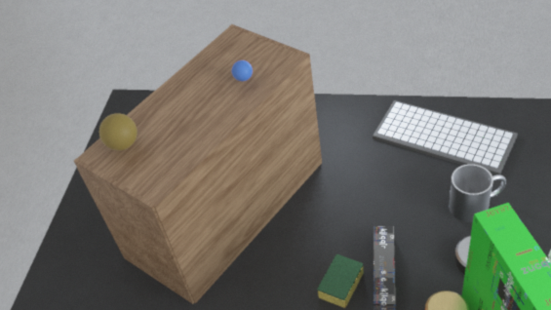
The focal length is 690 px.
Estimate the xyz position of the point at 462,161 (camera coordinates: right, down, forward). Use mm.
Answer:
(417, 14, 1532)

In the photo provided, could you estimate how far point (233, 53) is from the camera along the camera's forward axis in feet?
4.611

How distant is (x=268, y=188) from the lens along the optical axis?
1445 mm

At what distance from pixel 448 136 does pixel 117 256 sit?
79.2 centimetres

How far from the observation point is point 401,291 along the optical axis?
134.5 centimetres

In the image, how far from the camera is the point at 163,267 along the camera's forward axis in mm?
1346

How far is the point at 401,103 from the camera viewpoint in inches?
65.92

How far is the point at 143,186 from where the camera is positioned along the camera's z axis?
3.900 feet

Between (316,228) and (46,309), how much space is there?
592 millimetres

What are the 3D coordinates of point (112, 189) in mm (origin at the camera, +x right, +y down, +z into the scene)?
(-290, 62, 1221)

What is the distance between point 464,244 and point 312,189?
14.25 inches

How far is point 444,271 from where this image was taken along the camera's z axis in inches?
53.69

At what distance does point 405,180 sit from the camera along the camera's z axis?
1.533m

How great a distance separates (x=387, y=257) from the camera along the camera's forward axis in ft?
4.445

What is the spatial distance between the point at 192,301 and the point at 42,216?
63.73 inches

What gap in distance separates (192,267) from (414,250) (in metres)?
0.455

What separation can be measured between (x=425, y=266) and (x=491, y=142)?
1.186 feet

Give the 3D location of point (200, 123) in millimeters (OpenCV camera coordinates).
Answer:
(-139, -59, 1278)
